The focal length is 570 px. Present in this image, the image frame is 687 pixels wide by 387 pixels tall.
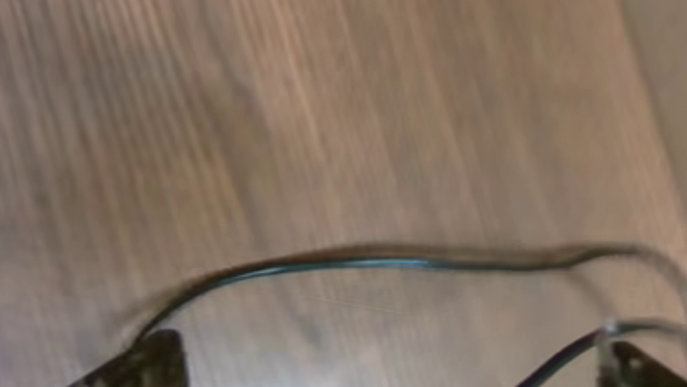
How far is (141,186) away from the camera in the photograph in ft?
0.782

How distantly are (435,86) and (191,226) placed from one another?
14.0cm

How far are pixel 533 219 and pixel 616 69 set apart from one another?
0.123 metres

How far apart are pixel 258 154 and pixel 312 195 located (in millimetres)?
30

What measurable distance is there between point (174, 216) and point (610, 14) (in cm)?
29.4

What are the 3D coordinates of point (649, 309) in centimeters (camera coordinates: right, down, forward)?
(18.5, 7.0, 33.0)

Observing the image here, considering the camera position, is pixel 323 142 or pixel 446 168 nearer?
pixel 323 142

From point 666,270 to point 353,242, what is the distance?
8.33 inches

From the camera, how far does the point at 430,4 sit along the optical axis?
0.985ft

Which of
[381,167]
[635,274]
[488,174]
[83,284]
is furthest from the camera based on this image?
[635,274]

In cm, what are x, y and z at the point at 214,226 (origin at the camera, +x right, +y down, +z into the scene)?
(-5.3, 1.4, 24.7)

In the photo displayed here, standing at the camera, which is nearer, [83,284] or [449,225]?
[83,284]

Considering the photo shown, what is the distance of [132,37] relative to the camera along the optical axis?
0.798ft

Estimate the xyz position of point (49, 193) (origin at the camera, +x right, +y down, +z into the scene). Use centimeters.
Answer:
(-11.1, 0.0, 22.7)

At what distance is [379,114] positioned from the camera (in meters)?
0.281

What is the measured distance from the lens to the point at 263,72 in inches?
10.32

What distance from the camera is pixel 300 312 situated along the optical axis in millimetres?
256

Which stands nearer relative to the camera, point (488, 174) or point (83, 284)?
point (83, 284)

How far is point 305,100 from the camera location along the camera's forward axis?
268 millimetres

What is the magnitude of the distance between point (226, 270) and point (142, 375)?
16.5cm

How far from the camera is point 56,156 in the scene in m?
0.230

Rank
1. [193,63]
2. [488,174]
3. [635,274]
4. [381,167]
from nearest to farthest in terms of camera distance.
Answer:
[193,63]
[381,167]
[488,174]
[635,274]

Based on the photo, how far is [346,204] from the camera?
26.9 centimetres
